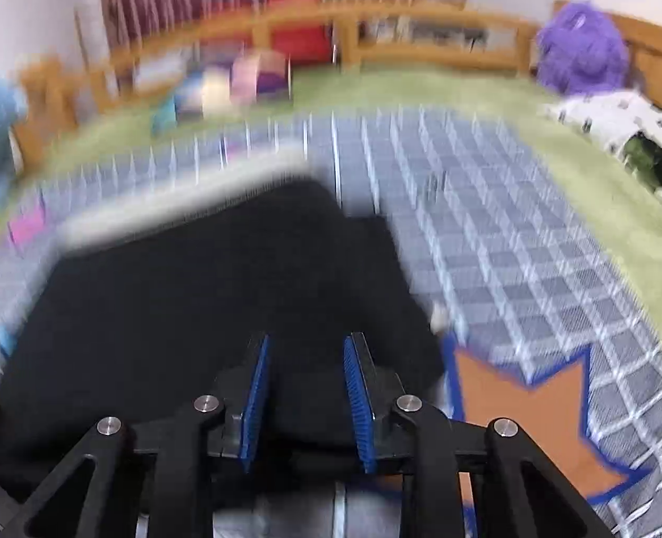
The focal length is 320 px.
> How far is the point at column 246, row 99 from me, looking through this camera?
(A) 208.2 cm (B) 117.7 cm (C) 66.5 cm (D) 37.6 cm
C
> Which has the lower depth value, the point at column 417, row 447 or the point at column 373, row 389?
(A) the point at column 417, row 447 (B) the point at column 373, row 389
A
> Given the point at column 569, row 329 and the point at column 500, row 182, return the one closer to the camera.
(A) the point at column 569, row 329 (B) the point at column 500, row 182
A
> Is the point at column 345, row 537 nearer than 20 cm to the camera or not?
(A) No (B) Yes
B
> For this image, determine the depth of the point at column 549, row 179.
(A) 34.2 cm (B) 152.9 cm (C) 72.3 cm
A
